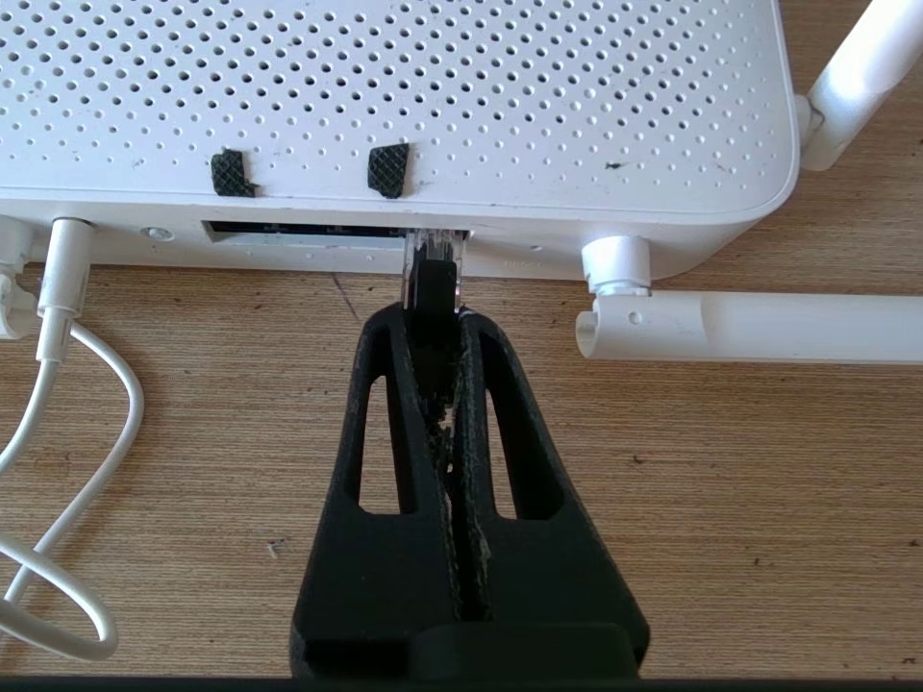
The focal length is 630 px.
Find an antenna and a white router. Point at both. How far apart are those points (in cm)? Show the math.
Antenna: at (873, 49), depth ≈ 12.2 cm
White router: at (194, 123), depth ≈ 12.1 cm
Offset in the image plane ≈ 13.4 cm
Depth offset = 12.2 − 12.1 = 0.1 cm
Distance = √(offset in the image plane² + depth offset²) = √(13.4² + 0.1²) = 13.4 cm
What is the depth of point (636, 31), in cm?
12.8
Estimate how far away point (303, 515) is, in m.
0.146
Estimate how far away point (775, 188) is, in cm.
12.1
